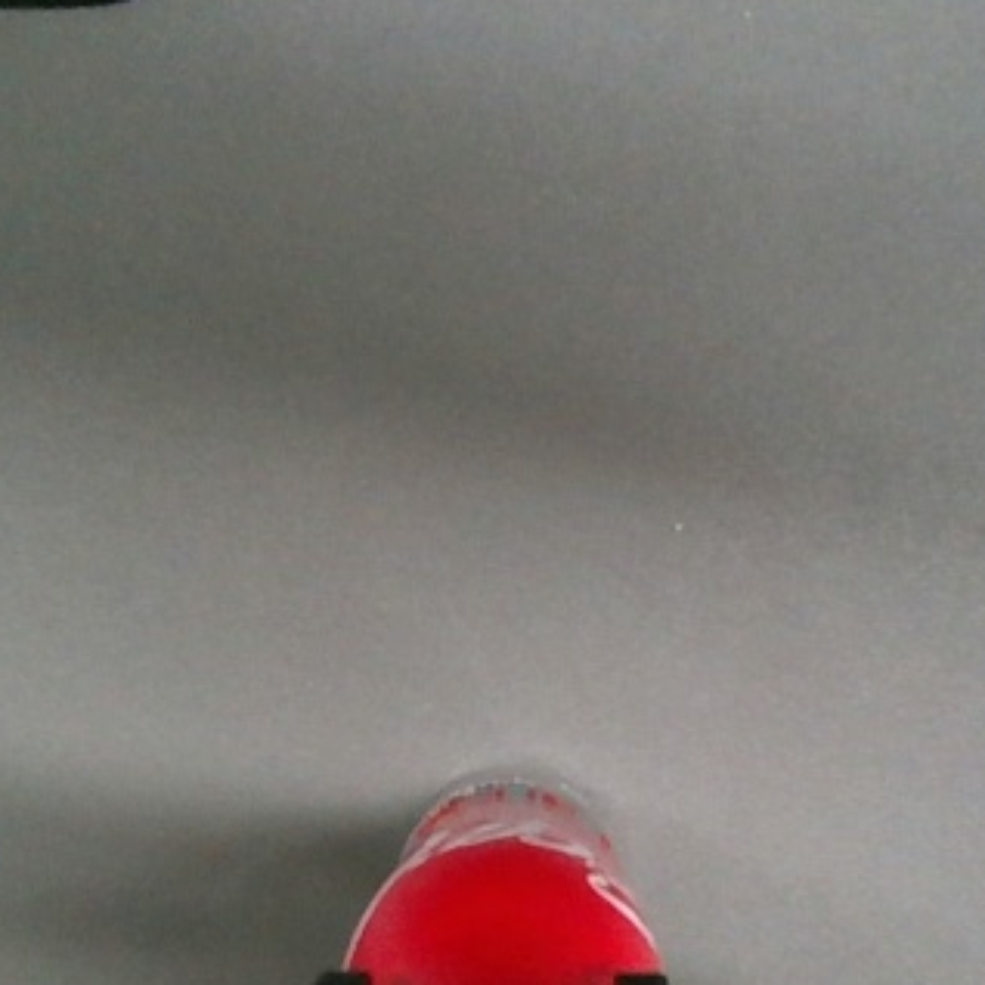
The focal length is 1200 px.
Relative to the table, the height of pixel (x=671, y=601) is 0 mm.
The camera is 294 mm above the table.
